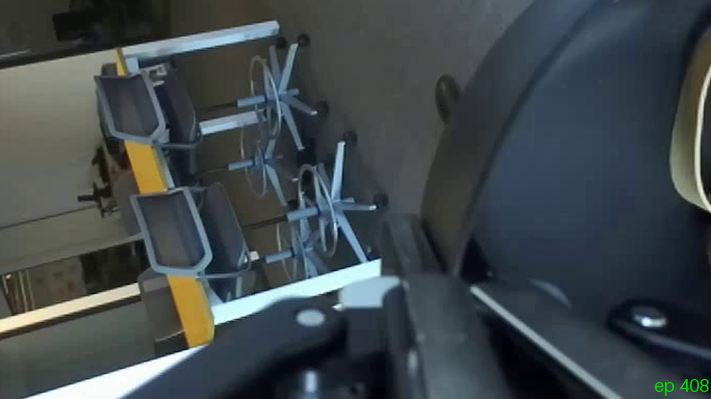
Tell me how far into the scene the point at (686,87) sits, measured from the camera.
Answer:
0.19 m
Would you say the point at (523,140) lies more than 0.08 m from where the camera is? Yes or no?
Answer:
yes
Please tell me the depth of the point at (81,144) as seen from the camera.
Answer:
6.17 m
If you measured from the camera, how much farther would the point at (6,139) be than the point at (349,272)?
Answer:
2.26 m
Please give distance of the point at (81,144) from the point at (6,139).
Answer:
0.59 m
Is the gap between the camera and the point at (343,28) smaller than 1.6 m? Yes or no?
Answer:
no
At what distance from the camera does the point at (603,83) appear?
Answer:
0.18 m
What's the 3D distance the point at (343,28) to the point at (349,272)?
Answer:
1.14 m
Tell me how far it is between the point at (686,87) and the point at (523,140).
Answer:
0.05 m
